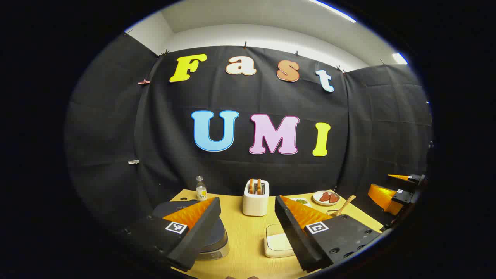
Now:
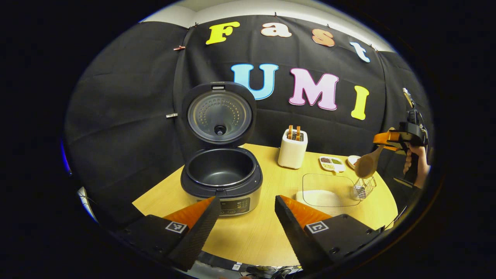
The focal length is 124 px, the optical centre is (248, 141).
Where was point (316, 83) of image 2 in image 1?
[276, 128]
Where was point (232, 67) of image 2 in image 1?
[192, 114]
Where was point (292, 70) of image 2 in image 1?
[252, 117]
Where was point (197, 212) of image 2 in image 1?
on the gripper
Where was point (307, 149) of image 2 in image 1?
[271, 195]
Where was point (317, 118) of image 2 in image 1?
[278, 163]
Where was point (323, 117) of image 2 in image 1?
[284, 161]
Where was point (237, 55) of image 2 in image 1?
[198, 99]
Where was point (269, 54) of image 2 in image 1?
[230, 97]
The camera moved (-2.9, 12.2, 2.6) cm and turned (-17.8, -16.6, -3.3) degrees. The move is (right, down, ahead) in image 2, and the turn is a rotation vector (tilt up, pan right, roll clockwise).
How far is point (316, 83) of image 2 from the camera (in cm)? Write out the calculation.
Same point in image 1: (276, 128)
Lens distortion: too large to triangulate
Estimated depth: about 65.1 cm
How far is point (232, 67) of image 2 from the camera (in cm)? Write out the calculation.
Same point in image 1: (192, 114)
Lens distortion: too large to triangulate
Estimated depth: about 75.3 cm
